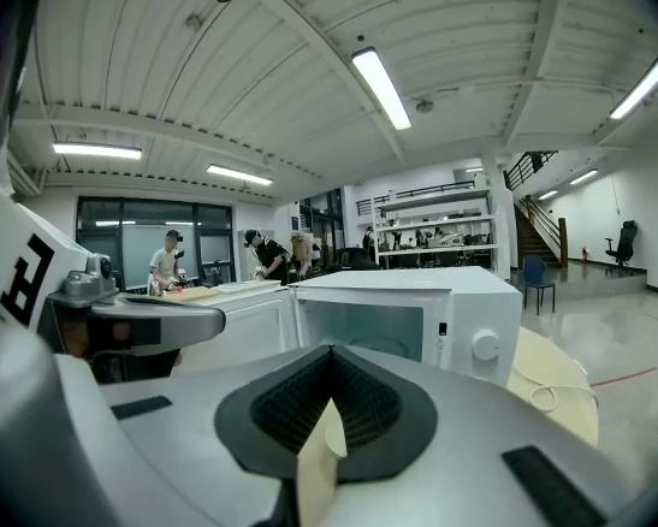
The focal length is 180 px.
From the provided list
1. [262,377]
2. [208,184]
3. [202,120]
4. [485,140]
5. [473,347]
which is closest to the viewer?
[262,377]

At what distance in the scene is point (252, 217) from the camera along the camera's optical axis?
15.095 feet

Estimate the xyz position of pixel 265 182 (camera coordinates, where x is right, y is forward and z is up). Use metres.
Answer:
(-1.200, 3.118, 1.510)

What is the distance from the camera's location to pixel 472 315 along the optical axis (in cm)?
20.1

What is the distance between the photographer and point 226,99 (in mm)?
1434

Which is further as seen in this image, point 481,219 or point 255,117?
point 481,219

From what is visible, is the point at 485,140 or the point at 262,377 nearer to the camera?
the point at 262,377

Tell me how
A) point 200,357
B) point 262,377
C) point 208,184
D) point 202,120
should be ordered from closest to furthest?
1. point 262,377
2. point 200,357
3. point 202,120
4. point 208,184

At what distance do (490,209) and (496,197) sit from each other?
0.858 ft

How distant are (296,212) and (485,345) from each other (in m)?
5.391

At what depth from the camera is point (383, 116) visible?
73.01 inches

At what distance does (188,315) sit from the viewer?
0.383 ft

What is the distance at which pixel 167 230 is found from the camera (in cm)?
324.4

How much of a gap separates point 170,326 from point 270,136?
303.4 centimetres

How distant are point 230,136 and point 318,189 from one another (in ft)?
8.002

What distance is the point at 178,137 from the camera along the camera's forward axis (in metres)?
1.605

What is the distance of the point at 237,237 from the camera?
14.175 ft

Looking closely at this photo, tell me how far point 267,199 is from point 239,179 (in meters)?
1.305

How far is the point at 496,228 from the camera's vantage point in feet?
7.452

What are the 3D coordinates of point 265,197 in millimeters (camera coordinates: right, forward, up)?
(-1833, 4864, 1864)

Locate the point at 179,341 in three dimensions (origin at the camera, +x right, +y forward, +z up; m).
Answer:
(-0.111, 0.109, -0.059)

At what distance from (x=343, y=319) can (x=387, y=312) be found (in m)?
0.156
